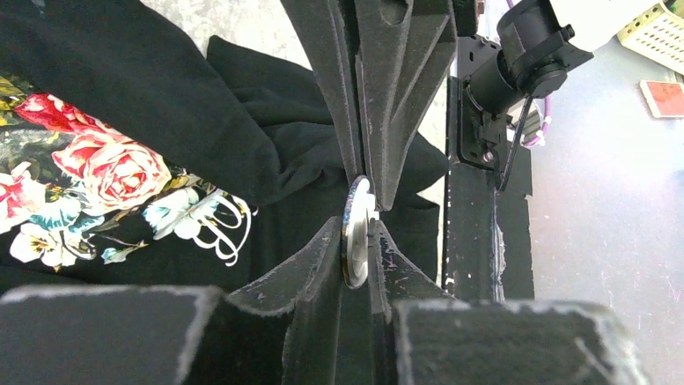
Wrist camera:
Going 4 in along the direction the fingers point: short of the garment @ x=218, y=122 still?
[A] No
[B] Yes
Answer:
[B]
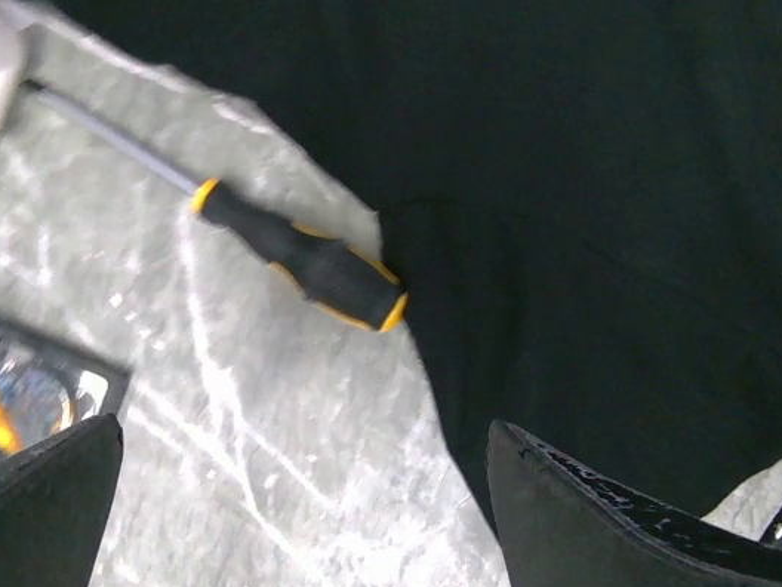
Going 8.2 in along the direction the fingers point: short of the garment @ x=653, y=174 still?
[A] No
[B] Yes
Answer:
[A]
